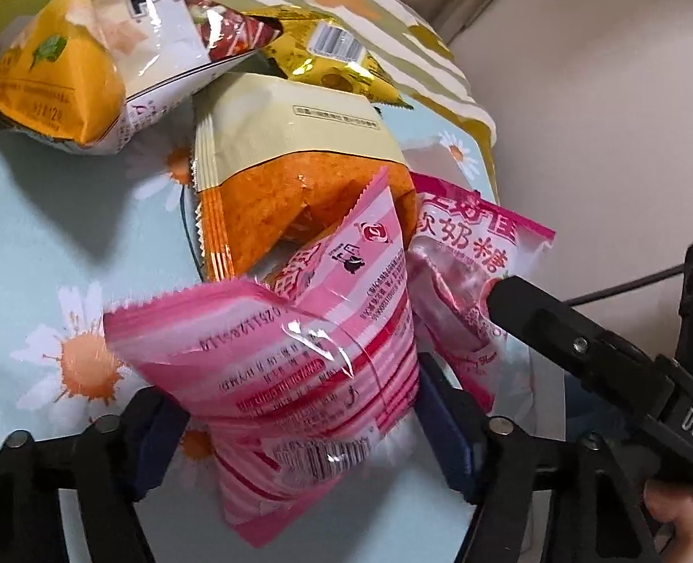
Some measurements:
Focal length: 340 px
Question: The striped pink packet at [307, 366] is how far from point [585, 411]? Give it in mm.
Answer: 488mm

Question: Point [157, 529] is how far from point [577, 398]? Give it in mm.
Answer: 505mm

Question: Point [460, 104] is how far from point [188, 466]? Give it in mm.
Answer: 873mm

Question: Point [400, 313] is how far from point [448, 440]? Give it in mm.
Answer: 37mm

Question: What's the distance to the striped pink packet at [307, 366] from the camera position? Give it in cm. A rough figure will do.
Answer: 7cm

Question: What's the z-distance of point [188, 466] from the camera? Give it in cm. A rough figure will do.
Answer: 11cm

